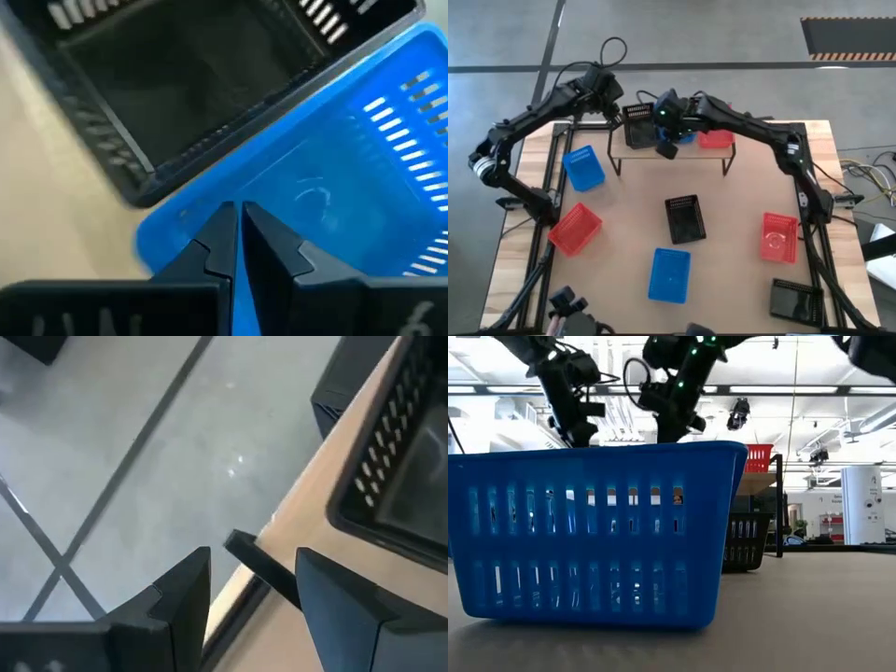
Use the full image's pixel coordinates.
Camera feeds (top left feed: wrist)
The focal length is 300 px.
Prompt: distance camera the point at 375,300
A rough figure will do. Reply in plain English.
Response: The point at 375,300 has a depth from the camera of 4 cm.

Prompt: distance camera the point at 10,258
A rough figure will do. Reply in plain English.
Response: The point at 10,258 has a depth from the camera of 26 cm.

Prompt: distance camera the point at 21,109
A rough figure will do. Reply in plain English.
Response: The point at 21,109 has a depth from the camera of 28 cm.

